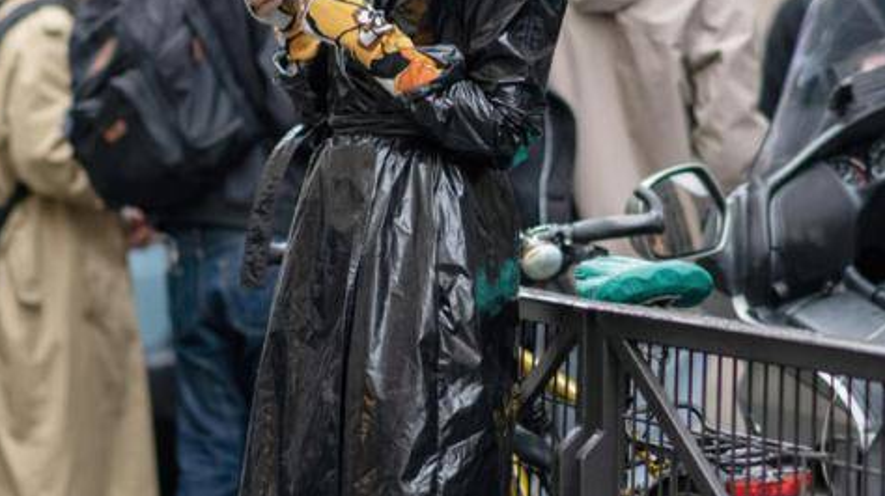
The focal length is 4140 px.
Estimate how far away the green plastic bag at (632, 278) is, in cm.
632.9
